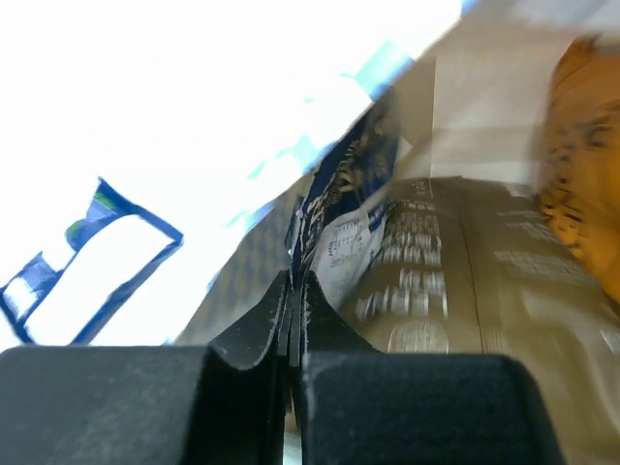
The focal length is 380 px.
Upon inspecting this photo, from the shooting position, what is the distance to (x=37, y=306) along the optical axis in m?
0.385

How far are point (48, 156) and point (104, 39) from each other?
15.9cm

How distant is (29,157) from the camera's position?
0.448m

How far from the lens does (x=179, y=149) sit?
0.478m

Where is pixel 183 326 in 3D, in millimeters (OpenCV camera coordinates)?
(-114, 79, 324)

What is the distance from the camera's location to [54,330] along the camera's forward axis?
0.374m

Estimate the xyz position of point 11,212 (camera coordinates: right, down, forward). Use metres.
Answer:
(-0.386, -0.029, 0.472)

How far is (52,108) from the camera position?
434 millimetres

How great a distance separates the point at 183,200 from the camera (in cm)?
44.3

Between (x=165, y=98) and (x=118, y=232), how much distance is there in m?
0.218

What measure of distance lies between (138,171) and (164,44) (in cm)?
16.4

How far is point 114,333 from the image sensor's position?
0.388 m

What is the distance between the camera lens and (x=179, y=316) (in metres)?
0.381

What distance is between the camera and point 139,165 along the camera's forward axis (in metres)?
0.484

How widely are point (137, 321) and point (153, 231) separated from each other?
95mm

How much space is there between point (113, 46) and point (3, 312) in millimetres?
320

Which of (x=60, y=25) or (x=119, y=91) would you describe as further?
(x=119, y=91)

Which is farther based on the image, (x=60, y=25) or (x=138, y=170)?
(x=138, y=170)

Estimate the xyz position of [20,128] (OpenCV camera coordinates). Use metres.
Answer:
(-0.336, -0.122, 0.425)

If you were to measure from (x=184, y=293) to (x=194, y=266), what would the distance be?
2.9cm
